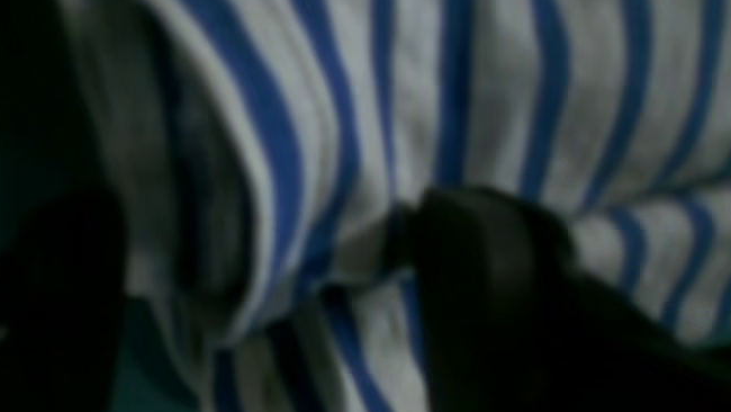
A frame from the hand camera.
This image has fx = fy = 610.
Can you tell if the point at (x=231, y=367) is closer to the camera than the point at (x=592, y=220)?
Yes.
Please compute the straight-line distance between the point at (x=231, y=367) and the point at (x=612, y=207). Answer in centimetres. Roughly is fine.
9 cm.
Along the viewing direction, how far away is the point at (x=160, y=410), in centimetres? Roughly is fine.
13 cm.
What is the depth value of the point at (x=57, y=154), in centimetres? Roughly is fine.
12 cm.
